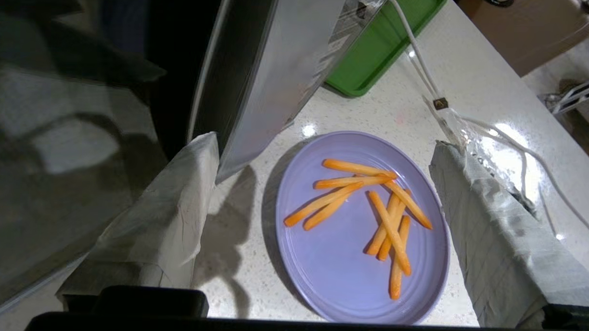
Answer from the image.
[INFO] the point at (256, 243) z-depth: 10.1 in
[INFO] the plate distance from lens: 11.1 in
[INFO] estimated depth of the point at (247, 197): 10.5 in
